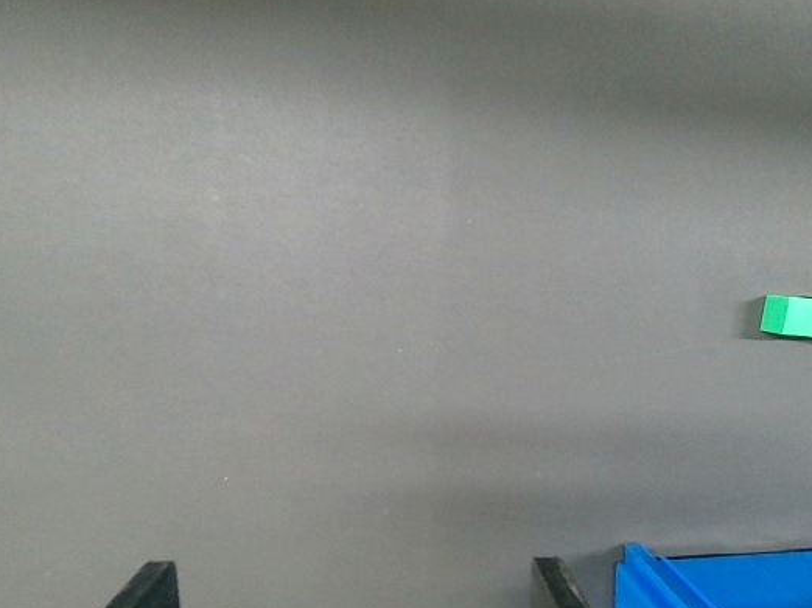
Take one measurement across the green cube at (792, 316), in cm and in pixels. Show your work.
True span ≈ 3.6 cm
Opposite edges: (791, 337), (794, 298)
Span in the image = √((794 - 791)² + (337 - 298)²) = 39 px
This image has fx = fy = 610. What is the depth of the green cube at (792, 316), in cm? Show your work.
Depth = focal length · true span / span in the image = 610 · 3.6 / 39 = 56.3 cm
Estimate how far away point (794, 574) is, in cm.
56.8
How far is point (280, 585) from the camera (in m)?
0.607
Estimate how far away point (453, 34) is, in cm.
53.5
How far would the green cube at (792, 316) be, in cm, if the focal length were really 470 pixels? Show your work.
Depth = focal length · true span / span in the image = 470 · 3.6 / 39 = 43.4 cm
